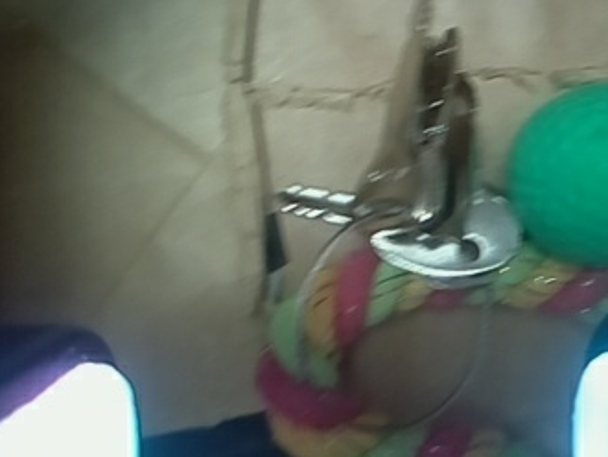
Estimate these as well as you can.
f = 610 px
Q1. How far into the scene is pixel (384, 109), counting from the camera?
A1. 0.149 metres

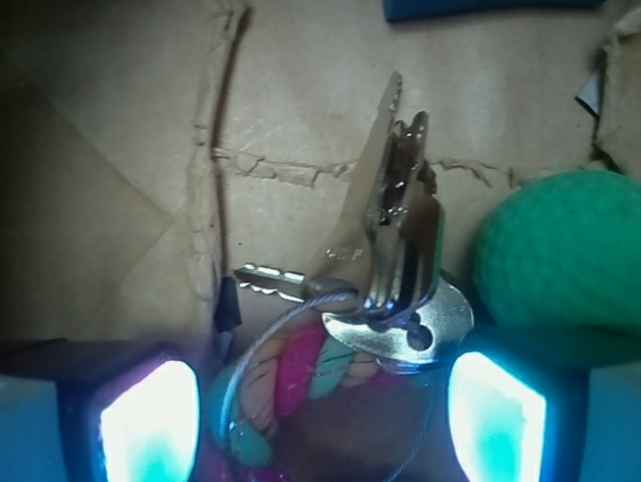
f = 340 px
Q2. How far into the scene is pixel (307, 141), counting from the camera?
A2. 0.085 metres

